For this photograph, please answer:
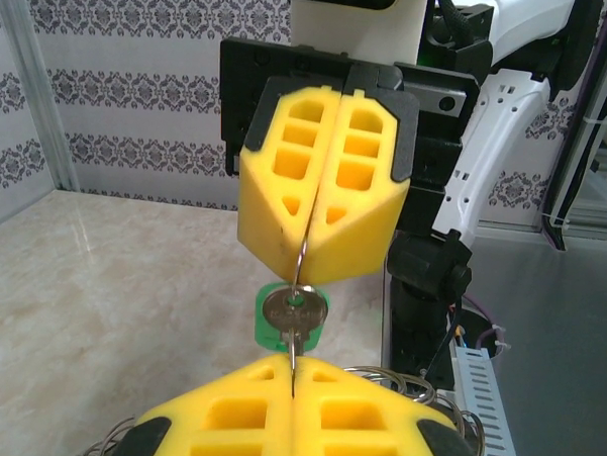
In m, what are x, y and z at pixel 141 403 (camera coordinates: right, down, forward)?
(-0.173, 0.188, 0.414)

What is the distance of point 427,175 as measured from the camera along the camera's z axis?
0.170 m

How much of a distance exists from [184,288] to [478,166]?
421mm

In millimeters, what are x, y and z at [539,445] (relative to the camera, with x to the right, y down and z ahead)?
(234, 215, 395)

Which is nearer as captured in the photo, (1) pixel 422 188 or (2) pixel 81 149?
(1) pixel 422 188

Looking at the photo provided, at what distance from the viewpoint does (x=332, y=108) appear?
0.130 metres

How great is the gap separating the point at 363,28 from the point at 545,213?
70.3 cm

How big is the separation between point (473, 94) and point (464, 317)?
45.2cm

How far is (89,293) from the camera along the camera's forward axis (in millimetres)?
560

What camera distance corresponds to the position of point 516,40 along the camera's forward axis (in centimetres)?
34.8

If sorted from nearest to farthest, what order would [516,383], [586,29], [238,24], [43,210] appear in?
[586,29] < [516,383] < [238,24] < [43,210]

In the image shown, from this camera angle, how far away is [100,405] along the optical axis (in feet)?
1.345

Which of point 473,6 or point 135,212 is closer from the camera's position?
point 473,6

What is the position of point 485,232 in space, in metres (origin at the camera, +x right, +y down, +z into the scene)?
(0.334, 0.008, 0.738)

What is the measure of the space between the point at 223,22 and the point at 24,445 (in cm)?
65.7

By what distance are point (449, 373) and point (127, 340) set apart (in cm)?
39.2

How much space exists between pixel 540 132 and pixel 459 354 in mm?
416

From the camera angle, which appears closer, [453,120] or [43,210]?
[453,120]

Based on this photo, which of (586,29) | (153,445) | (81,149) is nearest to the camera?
(153,445)

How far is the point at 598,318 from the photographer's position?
0.556m

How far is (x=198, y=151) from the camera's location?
815 millimetres

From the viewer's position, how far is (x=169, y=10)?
68.6 centimetres

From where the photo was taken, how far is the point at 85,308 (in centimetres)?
53.5
